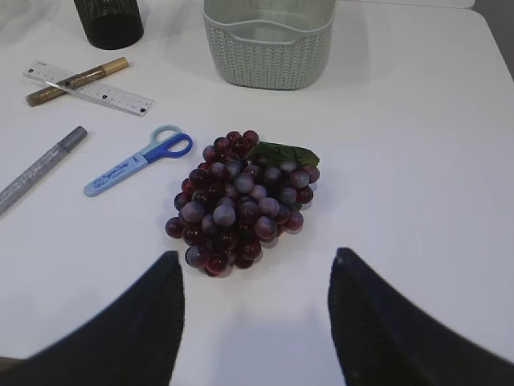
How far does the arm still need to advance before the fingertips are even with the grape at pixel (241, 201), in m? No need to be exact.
Roughly 0.20 meters.
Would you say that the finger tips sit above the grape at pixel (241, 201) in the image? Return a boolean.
False.
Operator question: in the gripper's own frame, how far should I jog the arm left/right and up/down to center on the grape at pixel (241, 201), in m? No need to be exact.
Left 0.01 meters, down 0.09 meters.
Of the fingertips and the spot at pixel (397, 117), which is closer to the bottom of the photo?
The fingertips.
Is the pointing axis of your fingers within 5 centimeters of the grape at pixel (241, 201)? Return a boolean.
False
